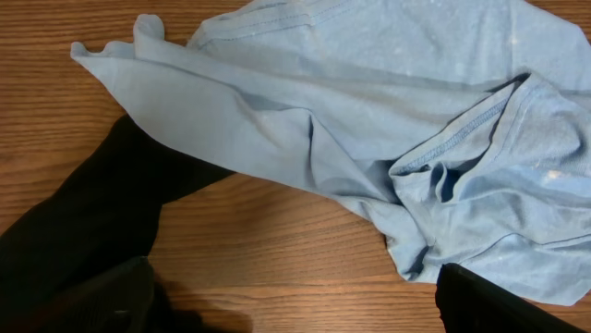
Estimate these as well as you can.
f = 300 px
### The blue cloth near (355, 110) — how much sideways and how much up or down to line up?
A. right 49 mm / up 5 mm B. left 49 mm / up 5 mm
A

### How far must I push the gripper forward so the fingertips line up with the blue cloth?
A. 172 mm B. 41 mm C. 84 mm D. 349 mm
A

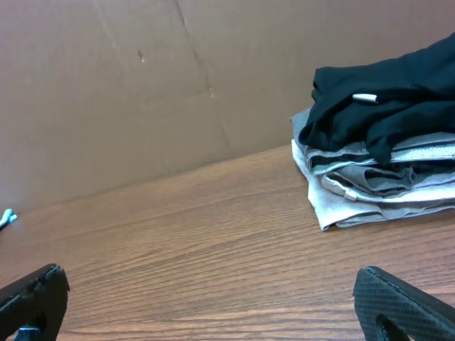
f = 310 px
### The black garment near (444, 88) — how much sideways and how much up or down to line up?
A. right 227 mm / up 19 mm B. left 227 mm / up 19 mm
A

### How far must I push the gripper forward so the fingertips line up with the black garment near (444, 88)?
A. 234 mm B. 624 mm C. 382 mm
A

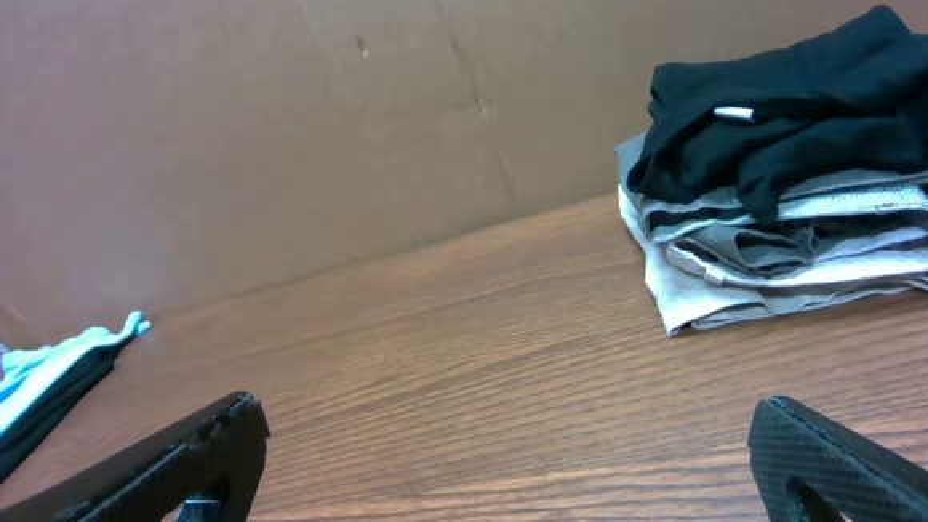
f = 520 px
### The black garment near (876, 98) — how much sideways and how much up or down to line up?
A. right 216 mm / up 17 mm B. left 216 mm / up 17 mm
A

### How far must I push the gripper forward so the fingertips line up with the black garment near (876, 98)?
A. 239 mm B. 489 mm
A

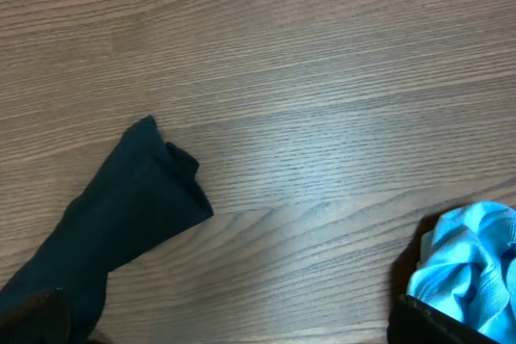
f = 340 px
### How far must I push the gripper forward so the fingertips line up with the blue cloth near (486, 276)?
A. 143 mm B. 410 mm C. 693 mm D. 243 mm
A

